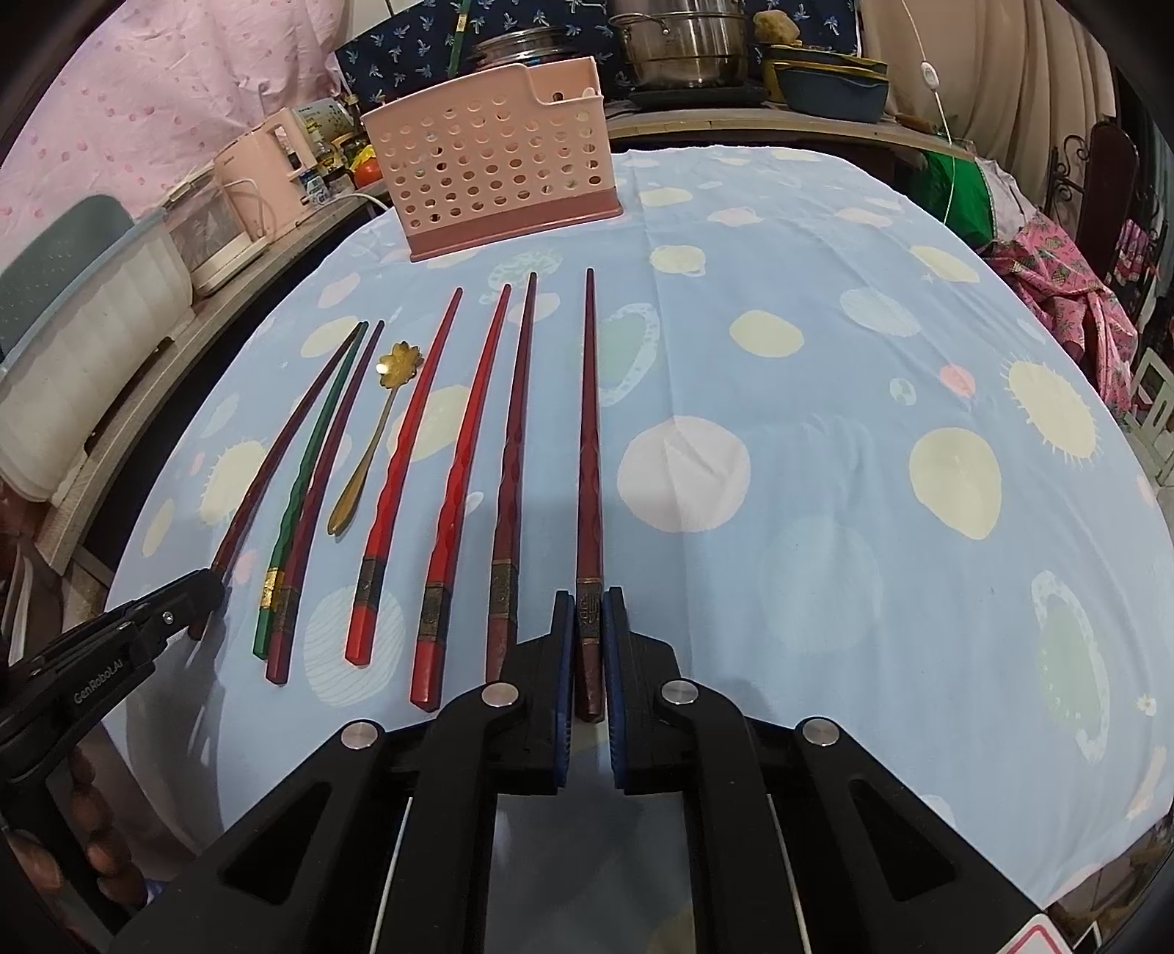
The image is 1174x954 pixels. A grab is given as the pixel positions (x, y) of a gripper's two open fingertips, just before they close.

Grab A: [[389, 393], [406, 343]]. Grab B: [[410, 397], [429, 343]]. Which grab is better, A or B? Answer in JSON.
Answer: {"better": "A", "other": "slips"}

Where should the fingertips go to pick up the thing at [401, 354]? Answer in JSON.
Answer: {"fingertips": [[390, 404], [411, 334]]}

